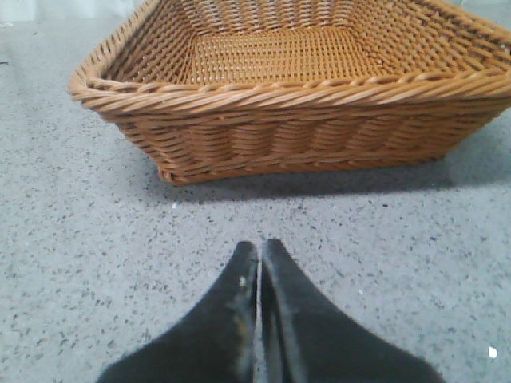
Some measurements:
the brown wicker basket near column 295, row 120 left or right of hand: right
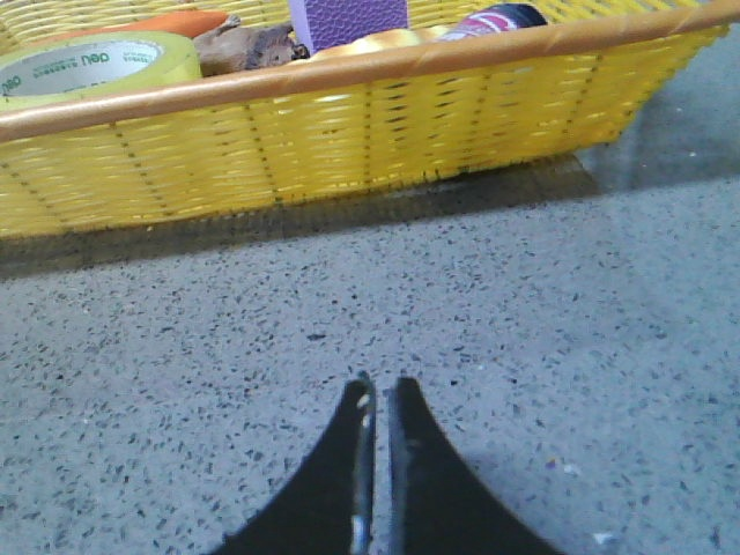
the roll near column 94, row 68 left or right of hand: left
